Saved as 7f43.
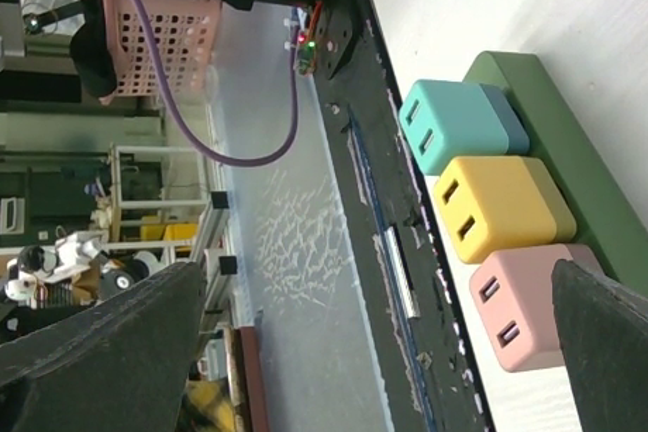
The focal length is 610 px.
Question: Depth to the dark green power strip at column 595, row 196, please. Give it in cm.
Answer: about 25.3 centimeters

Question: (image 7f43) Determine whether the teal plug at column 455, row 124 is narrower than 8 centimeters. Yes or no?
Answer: yes

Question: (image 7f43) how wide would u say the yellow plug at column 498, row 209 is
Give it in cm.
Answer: about 4.9 centimeters

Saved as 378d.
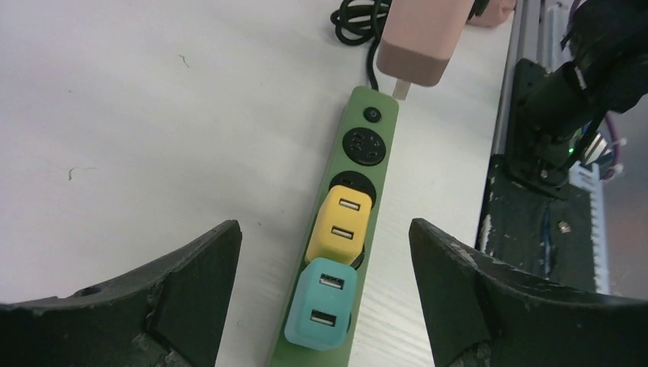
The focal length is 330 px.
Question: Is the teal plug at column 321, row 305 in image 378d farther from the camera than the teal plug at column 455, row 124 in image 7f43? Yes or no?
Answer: no

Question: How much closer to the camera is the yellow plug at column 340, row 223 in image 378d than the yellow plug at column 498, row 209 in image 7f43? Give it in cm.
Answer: 4.8 centimeters

